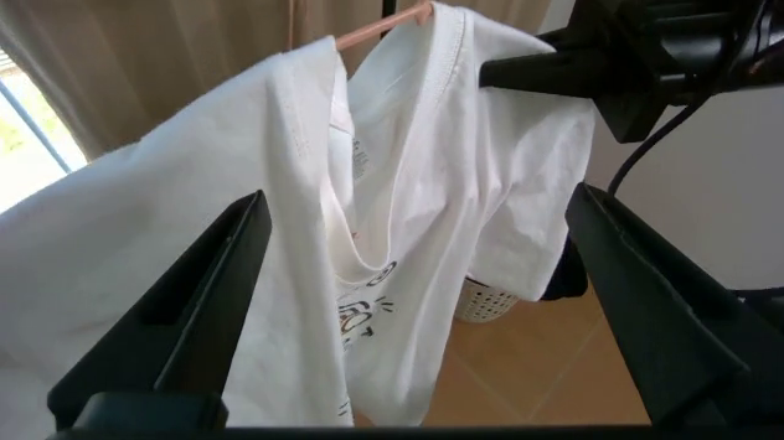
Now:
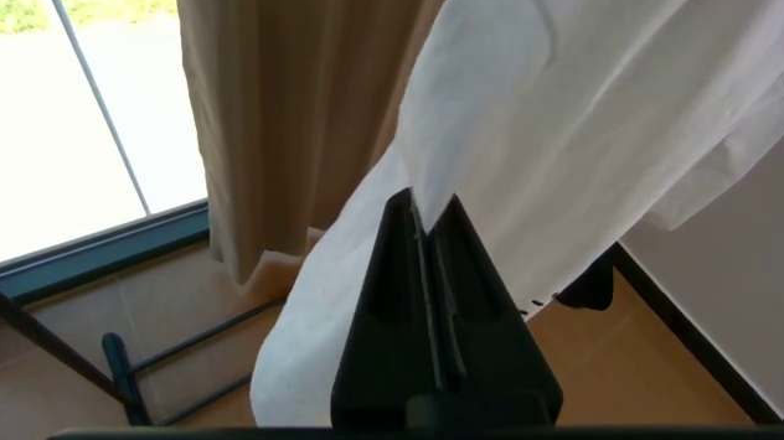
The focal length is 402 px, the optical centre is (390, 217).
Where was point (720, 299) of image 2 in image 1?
[701, 250]
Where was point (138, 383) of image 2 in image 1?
out of view
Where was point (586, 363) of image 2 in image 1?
[586, 346]
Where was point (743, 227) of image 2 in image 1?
[700, 177]
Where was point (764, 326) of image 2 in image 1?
[748, 268]
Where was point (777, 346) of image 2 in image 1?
[765, 284]
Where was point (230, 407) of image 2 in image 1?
out of view
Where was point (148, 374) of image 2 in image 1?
out of view
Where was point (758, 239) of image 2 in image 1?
[717, 186]
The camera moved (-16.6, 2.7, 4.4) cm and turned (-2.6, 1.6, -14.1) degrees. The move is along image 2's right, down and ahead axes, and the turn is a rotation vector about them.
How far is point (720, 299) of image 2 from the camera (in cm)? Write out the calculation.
Match in image 1: (701, 250)
Lens distortion: small
Without the rotation = (701, 250) rotated by (2.6, -1.6, 14.1) degrees = (667, 303)
Shift in x = 667 − 720 = -53 px
Pixels from centre = 667 − 390 = 277 px
Depth = (focal length × move right − pixels from centre × move ahead) ÷ shift = (402 × (-16.6) − 277 × 4.4) ÷ (-53) = (-6673.2 − 1218.8) ÷ (-53) = -7892 ÷ (-53) = 148.9 cm
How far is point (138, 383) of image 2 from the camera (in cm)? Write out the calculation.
Match in image 1: out of view, so can't triangulate
Depth by eye ≈ 106.3 cm
